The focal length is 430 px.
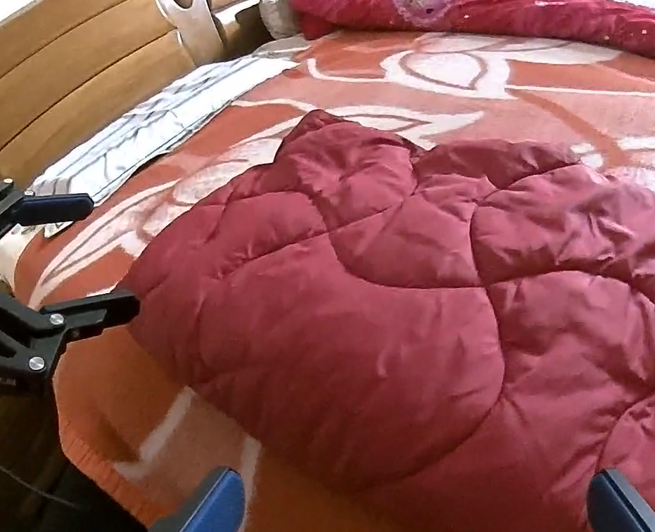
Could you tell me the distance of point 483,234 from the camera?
262 mm

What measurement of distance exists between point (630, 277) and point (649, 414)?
88 millimetres

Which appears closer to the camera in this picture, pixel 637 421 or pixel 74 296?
pixel 637 421

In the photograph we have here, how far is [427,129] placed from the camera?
0.61 m

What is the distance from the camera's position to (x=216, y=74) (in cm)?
106.9

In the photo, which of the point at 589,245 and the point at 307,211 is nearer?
the point at 589,245

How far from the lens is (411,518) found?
192 millimetres

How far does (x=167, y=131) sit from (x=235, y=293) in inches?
29.35

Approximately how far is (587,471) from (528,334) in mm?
79

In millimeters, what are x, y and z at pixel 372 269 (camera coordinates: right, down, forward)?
(27, 2, 263)

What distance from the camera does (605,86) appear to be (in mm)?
632

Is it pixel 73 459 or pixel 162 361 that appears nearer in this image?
pixel 162 361

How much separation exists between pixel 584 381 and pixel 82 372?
0.50 meters

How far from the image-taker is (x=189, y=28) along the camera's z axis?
1232 millimetres

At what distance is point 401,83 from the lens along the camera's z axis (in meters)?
0.80

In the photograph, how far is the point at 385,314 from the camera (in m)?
0.23

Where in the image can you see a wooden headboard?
(74,49)

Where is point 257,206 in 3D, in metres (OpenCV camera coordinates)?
(-0.061, -0.053, 0.375)
